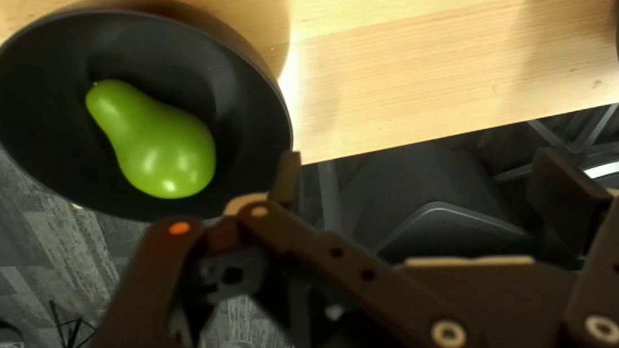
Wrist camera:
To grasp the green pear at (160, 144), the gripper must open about 0.053 meters.
